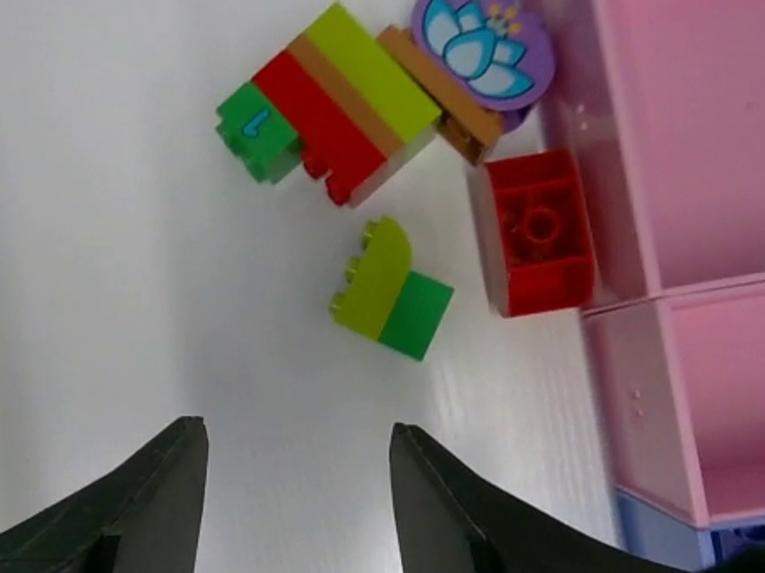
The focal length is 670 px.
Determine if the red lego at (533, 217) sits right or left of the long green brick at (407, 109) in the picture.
right
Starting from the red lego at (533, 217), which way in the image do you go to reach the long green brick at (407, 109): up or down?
up
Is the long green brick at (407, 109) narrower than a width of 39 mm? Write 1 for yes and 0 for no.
1
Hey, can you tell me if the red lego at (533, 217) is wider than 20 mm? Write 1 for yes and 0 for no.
1
